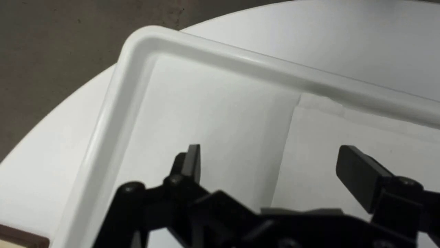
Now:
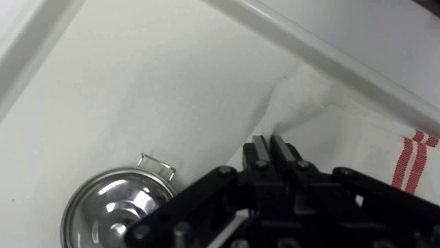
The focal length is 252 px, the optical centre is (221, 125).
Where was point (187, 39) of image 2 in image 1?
[245, 119]
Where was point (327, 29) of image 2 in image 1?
[386, 68]
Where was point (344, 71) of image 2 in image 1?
[425, 115]
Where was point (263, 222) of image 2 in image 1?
on the gripper
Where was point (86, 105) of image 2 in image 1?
hidden
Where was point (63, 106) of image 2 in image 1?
hidden
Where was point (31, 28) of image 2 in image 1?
[101, 153]
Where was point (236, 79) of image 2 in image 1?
[306, 148]
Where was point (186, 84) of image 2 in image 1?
[256, 166]
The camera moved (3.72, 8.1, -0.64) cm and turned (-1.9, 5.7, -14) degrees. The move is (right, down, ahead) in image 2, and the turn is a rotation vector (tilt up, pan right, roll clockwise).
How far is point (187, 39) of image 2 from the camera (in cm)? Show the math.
Match in image 1: (245, 119)
Lens distortion: small
With the camera's turn undone = (245, 119) rotated by (1.9, -5.7, 14) degrees = (222, 114)
Disparity in y = 114 - 39 = 75 px
Pixels from centre = 114 - 125 = -11 px
Depth = (focal length · move down - pixels from centre · move ahead) / disparity = (252 · 8.1 - (-11) · (-0.64)) / 75 = (2041.2 - 7.04) / 75 = 2034.16 / 75 = 27.1 cm
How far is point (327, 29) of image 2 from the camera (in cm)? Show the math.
Match in image 1: (386, 68)
Lens distortion: small
With the camera's turn undone = (386, 68) rotated by (1.9, -5.7, 14) degrees = (362, 99)
Disparity in y = 99 - 29 = 70 px
Pixels from centre = 99 - 125 = -26 px
Depth = (focal length · move down - pixels from centre · move ahead) / disparity = (252 · 8.1 - (-26) · (-0.64)) / 70 = (2041.2 - 16.64) / 70 = 2024.56 / 70 = 28.9 cm
